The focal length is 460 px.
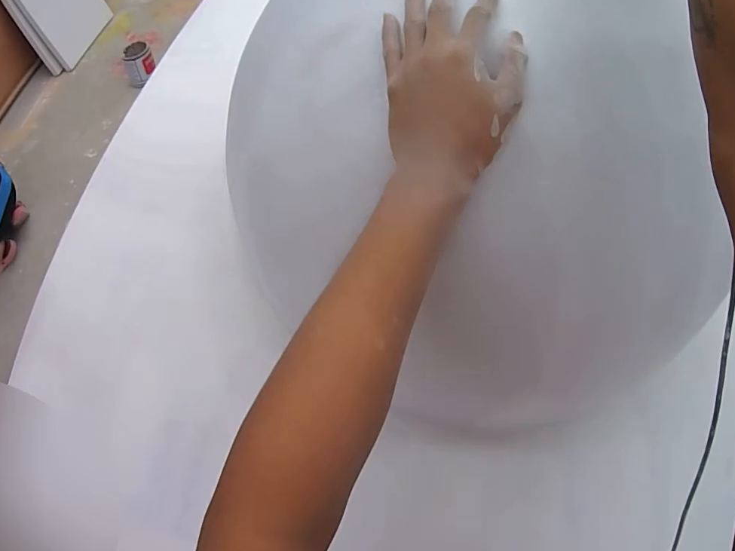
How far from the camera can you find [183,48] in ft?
3.16

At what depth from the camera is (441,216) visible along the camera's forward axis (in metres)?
0.30

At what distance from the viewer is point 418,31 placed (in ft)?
1.05

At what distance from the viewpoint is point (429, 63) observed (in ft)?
1.00

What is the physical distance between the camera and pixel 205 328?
1.947 feet

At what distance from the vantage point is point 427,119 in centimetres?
30.9

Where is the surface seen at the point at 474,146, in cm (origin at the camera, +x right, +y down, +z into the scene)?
(7.5, -8.8, 30.5)

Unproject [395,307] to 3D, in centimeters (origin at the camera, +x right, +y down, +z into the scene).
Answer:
(1.6, 1.8, 26.4)

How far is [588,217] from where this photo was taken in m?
0.34

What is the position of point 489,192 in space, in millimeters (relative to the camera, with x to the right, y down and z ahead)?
(95, -63, 347)

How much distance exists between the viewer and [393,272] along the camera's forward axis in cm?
26.8

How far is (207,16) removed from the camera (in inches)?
40.83
